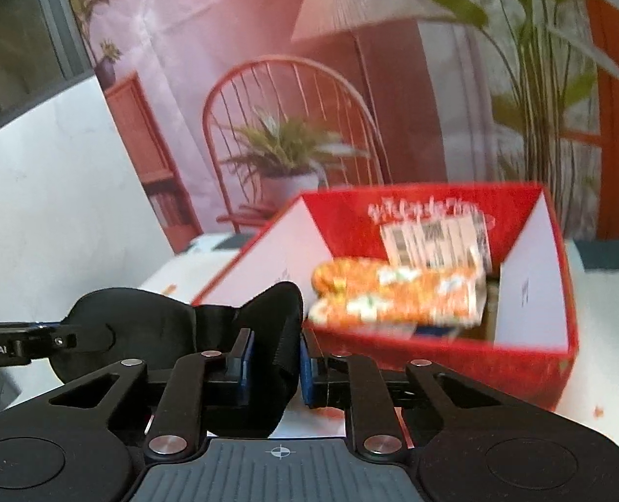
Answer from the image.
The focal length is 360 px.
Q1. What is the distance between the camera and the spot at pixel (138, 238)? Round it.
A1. The spot at pixel (138, 238) sits about 121 centimetres away.

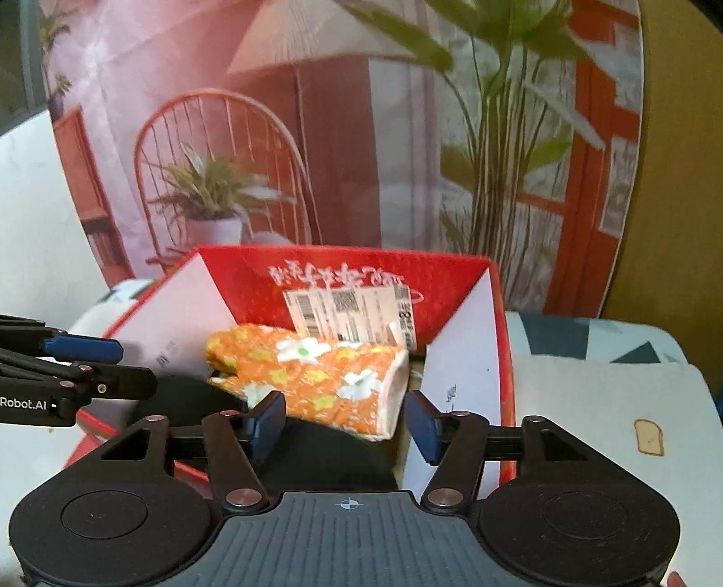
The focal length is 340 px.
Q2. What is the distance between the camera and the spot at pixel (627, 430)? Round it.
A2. The spot at pixel (627, 430) sits about 25 centimetres away.

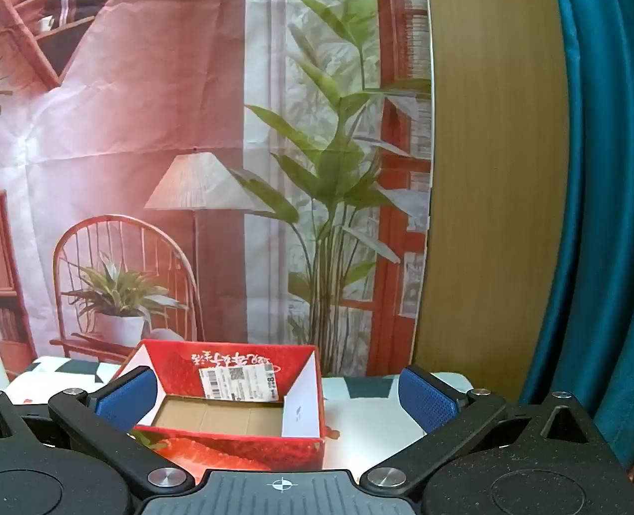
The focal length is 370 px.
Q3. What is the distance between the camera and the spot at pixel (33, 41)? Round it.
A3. The spot at pixel (33, 41) sits about 62 centimetres away.

